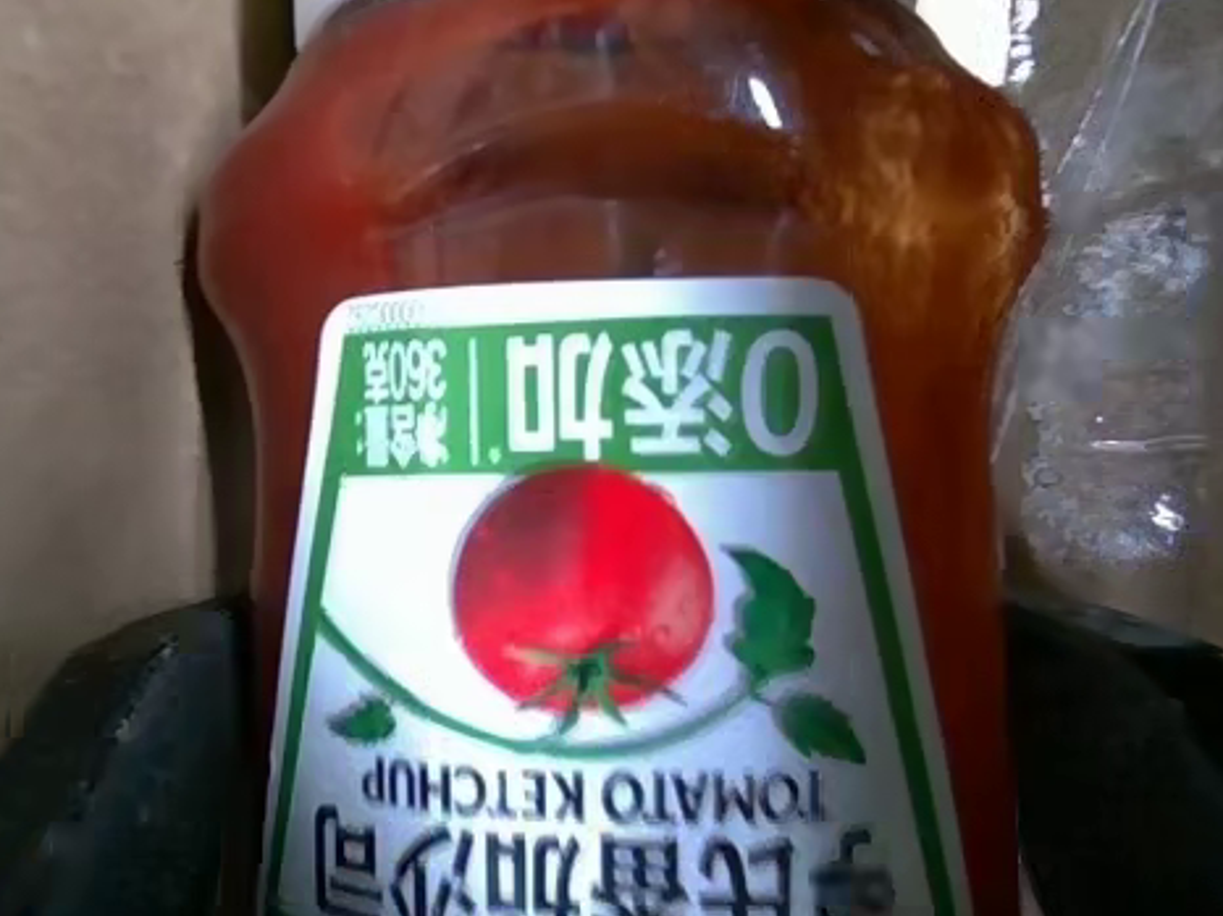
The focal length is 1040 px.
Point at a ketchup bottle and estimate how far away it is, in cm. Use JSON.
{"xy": [620, 660], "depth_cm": 6.9}
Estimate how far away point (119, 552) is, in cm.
8.8
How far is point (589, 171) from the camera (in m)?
0.070
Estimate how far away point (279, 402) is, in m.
0.077
